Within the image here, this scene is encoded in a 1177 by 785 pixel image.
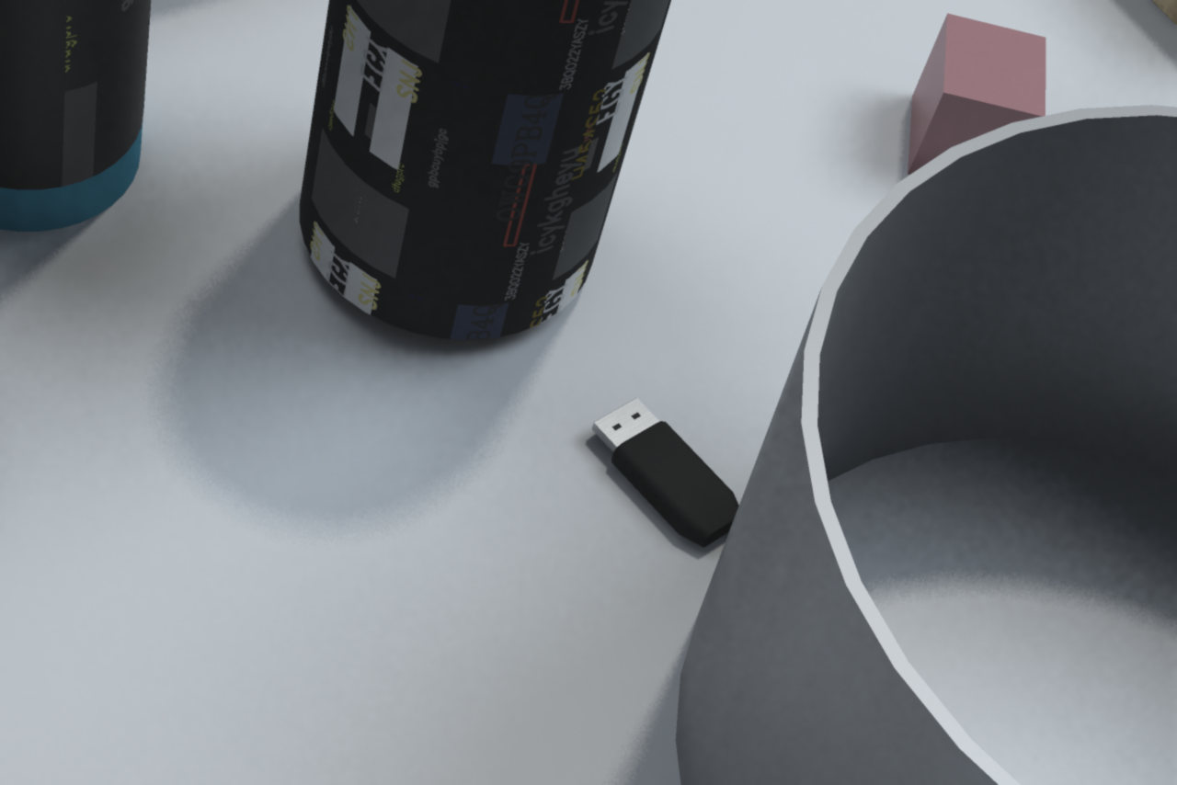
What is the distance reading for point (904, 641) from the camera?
529mm

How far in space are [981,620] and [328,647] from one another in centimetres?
15.2

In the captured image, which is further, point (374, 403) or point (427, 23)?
point (374, 403)

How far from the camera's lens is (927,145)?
0.622 metres

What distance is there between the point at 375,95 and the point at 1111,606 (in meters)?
0.211

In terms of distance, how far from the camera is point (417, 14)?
48.2cm

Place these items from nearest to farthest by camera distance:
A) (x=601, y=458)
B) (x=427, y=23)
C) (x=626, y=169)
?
(x=427, y=23) → (x=601, y=458) → (x=626, y=169)

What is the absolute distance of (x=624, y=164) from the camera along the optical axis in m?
0.613

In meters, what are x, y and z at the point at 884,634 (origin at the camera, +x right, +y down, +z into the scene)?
(0.050, 0.041, 0.392)

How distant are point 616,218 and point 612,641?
5.10 inches

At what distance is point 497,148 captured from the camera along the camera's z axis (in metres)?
0.505

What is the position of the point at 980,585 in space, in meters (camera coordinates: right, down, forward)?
(0.092, 0.045, 0.544)

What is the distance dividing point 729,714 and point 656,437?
0.338 ft

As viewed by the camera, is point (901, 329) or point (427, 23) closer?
point (427, 23)

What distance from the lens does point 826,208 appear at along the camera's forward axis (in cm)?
61.7

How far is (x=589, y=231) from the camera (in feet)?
1.803

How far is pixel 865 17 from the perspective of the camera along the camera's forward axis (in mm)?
669

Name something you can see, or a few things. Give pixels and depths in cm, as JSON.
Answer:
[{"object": "block", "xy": [975, 85], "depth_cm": 61.1}]
